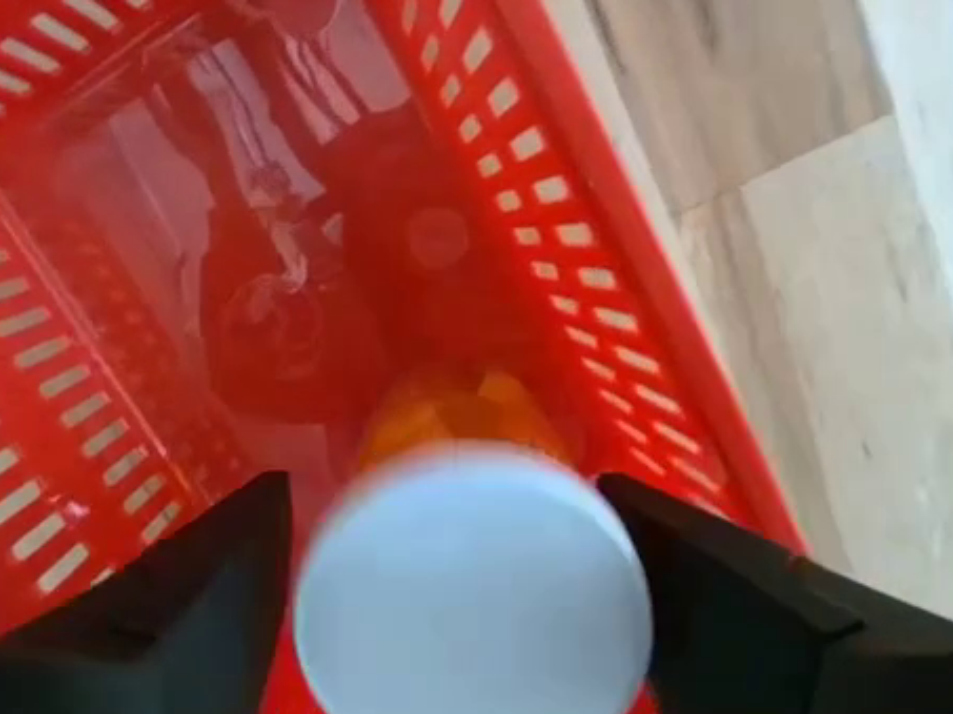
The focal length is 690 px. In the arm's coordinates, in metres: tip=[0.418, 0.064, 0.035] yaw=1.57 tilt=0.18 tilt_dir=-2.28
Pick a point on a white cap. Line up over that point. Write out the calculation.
White cap: at (472, 613)
Going straight down, the gripper lands at: (452, 497)
Gap right in the image ≈ 0.004 m
Gap up in the image ≈ -0.005 m
Image right, in the arm's axes = (cos(yaw), sin(yaw)) = (cos(1.57), sin(1.57)) = (0.001, 1.000)
Image up, in the arm's axes = (-sin(yaw), cos(yaw)) = (-1.000, 0.001)
Move = gap right * image right + gap up * image up = 0.004 * (0.001, 1.000) + (-0.005) * (-1.000, 0.001) = (0.005, 0.004) m
Goal = tip + move = (0.418, 0.064) + (0.005, 0.004) = (0.423, 0.068) m
Length of the move = sqrt(0.005^2 + 0.004^2) = 0.006 m
Lined up before moving (within 0.02 m)? 0.006 < 0.02, so yes
